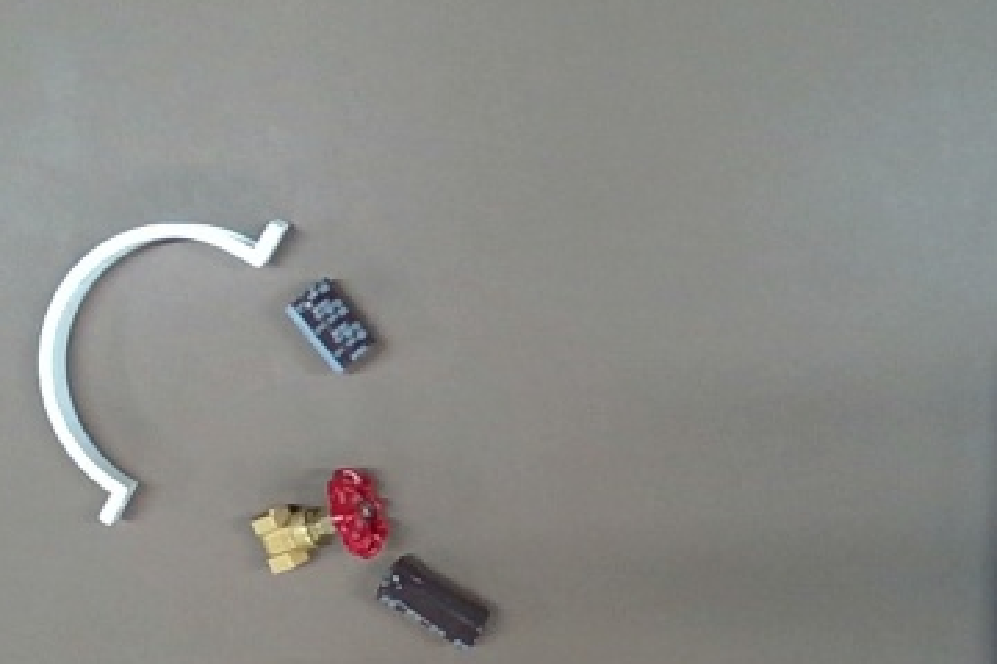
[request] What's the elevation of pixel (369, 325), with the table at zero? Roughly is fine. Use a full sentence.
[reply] Measured up from the table, pixel (369, 325) is at 0.00 m.
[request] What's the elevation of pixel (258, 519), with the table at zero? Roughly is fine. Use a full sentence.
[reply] Pixel (258, 519) is 0.02 m above the table.
